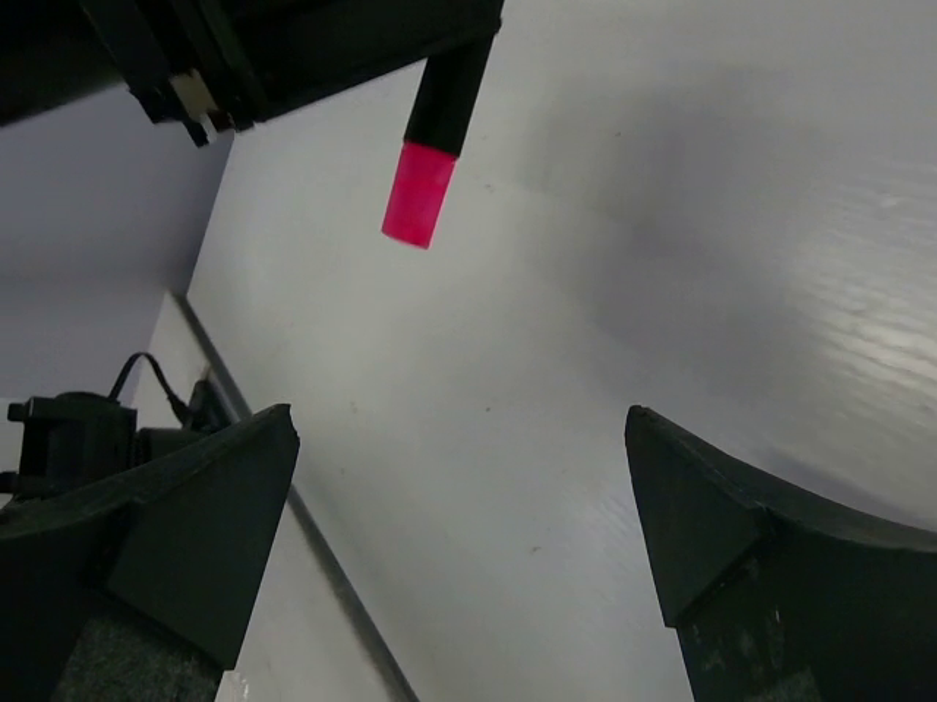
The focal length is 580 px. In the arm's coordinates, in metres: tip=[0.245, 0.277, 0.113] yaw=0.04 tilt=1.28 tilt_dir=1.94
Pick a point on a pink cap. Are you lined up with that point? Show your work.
Pink cap: at (425, 171)
Where the gripper would land if lowered vertically: (652, 446)
Error right in the picture ≈ -0.021 m
Error up in the picture ≈ 0.083 m
Picture right, in the arm's axes = (cos(yaw), sin(yaw)) = (cos(0.04), sin(0.04)) = (0.999, 0.040)
Picture up, in the arm's axes = (-sin(yaw), cos(yaw)) = (-0.040, 0.999)
Move = error right × picture right + error up × picture up = -0.021 × (0.999, 0.040) + 0.083 × (-0.040, 0.999) = (-0.024, 0.082) m
Target = tip + move = (0.245, 0.277) + (-0.024, 0.082) = (0.221, 0.359) m
Length of the move = √((-0.024)² + 0.082²) = 0.085 m
Lined up (within 0.02 m)? 0.085 ≥ 0.02, so no
